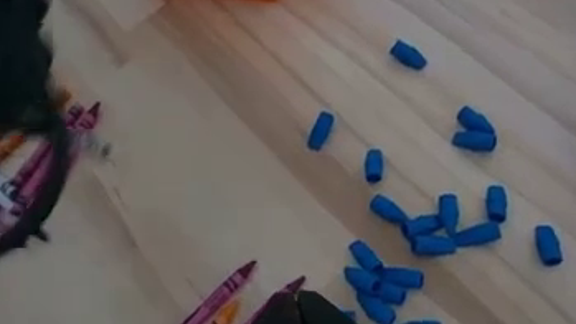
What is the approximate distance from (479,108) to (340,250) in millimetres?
130

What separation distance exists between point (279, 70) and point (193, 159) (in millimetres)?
91

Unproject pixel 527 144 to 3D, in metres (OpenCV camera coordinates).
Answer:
(0.146, -0.010, 0.346)

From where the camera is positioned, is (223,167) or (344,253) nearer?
(344,253)

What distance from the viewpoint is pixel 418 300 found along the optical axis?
1.018ft

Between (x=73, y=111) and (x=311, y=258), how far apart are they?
0.728ft

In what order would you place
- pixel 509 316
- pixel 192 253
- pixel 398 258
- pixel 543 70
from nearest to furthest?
pixel 509 316 < pixel 398 258 < pixel 192 253 < pixel 543 70

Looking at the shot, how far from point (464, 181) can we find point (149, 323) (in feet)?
0.71

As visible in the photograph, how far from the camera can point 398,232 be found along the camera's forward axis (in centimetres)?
33.2

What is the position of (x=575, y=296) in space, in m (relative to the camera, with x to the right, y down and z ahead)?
(0.156, 0.074, 0.300)

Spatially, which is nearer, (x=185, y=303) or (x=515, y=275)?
(x=515, y=275)

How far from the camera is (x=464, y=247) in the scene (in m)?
0.32

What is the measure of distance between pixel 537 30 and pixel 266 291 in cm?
25.1

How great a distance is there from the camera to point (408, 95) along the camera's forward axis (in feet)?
1.23

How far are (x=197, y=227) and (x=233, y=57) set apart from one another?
0.14m

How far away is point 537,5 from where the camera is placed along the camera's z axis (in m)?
0.39

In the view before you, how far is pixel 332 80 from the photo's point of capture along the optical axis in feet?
1.28

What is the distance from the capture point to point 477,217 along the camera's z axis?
329 mm

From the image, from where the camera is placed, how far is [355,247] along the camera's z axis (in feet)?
1.07

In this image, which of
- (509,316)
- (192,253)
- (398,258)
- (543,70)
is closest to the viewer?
(509,316)

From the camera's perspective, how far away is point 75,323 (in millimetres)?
335

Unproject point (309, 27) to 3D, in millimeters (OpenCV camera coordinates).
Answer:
(15, -99, 417)
